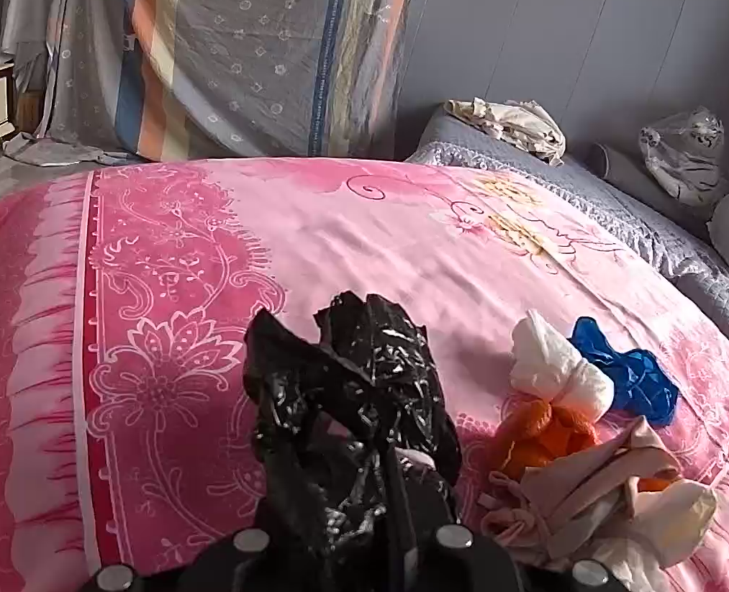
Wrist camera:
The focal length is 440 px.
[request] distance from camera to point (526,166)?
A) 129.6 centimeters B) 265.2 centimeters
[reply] A
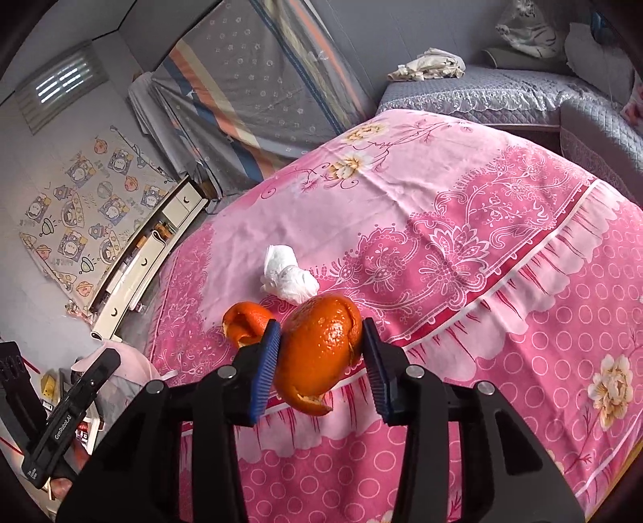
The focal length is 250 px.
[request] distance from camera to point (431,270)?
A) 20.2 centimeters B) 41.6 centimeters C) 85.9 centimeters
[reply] A
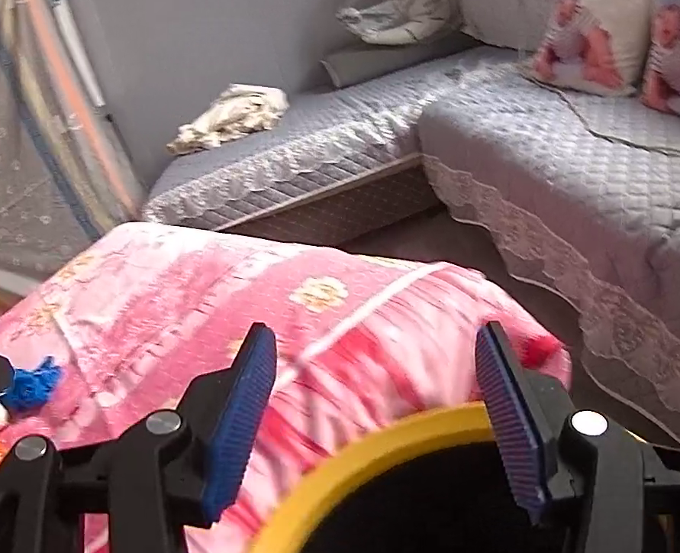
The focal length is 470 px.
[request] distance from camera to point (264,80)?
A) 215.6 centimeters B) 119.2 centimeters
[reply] A
